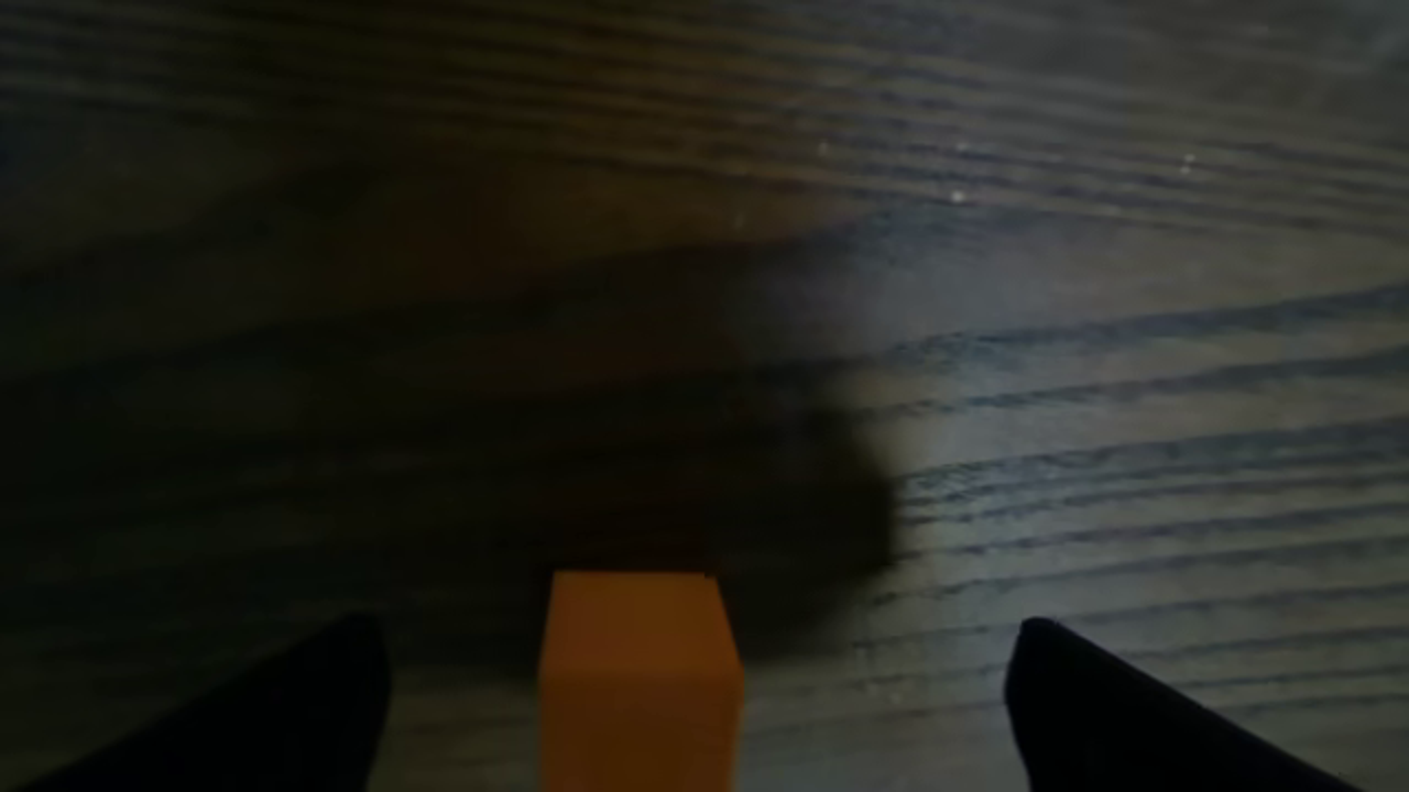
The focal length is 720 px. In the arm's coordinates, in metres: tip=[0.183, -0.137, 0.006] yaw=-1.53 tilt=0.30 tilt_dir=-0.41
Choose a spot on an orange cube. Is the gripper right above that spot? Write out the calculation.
Orange cube: pixel (639, 674)
Spot straight below the gripper: (692, 660)
Offset right in the picture ~ -0.008 m
Offset up in the picture ~ 0.005 m
Picture right, in the arm's axes = (cos(yaw), sin(yaw)) = (cos(-1.53), sin(-1.53)) = (0.041, -0.999)
Picture up, in the arm's axes = (-sin(yaw), cos(yaw)) = (0.999, 0.041)
Move = offset right * picture right + offset up * picture up = -0.008 * (0.041, -0.999) + 0.005 * (0.999, 0.041) = (0.005, 0.008) m
New position = tip + move = (0.183, -0.137) + (0.005, 0.008) = (0.188, -0.129) m
Distance to move = sqrt(0.005**2 + 0.008**2) = 0.009 m
Lined up (within 0.02 m)? 0.009 < 0.02, so yes
